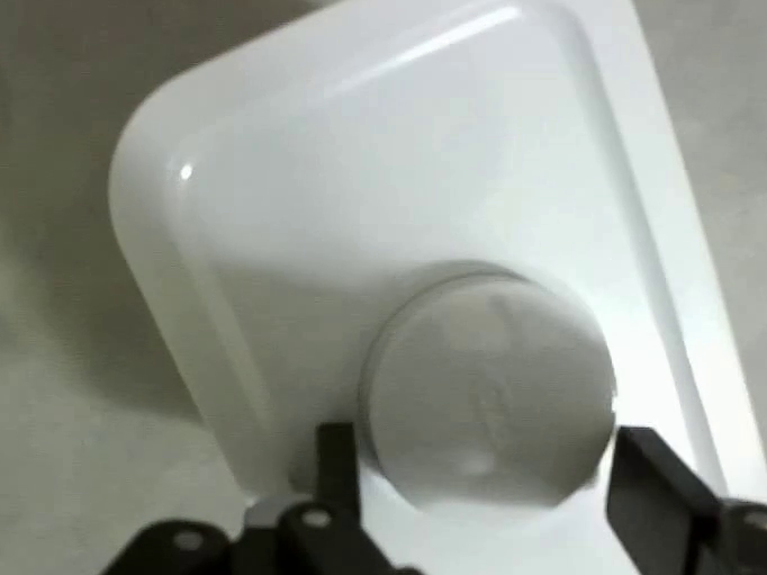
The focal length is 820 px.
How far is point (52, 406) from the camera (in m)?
0.322
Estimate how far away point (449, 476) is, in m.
0.164
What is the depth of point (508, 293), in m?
0.155
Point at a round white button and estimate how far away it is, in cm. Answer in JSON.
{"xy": [490, 391], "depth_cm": 15.9}
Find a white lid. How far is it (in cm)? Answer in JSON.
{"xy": [411, 174], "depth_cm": 15.7}
